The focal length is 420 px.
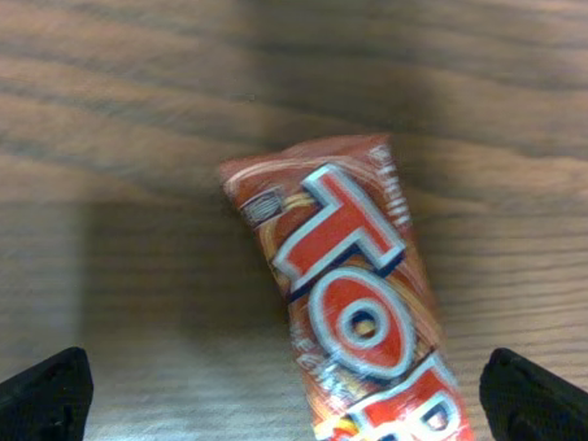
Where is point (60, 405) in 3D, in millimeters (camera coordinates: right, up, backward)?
(-47, -37, -83)

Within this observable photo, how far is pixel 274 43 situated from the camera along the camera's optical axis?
0.140 metres

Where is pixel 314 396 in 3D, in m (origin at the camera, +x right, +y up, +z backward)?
(0.006, -0.048, -0.114)

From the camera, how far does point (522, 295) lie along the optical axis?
5.88 inches

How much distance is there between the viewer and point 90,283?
0.122m

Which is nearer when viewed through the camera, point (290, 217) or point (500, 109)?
point (290, 217)

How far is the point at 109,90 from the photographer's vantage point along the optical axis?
12.8 cm

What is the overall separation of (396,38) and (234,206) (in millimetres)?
83

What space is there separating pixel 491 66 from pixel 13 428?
6.86 inches

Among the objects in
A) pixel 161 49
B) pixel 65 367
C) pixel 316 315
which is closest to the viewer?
pixel 65 367

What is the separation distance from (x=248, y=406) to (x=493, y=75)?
143 mm

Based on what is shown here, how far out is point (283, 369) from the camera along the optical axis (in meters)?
0.131

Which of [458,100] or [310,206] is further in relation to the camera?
[458,100]

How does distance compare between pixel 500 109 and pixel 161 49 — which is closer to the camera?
pixel 161 49

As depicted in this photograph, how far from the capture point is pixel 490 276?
14.8 cm

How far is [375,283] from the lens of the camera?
113mm

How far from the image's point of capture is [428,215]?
0.145 metres

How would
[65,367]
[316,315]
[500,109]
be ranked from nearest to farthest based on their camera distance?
[65,367]
[316,315]
[500,109]

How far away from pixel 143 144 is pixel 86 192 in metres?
0.022

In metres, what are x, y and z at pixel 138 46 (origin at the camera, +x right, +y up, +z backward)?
(-0.049, 0.055, -0.131)

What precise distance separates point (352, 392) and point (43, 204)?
0.103m

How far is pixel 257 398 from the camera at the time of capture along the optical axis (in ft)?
0.420

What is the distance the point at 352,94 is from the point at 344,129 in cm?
1.3
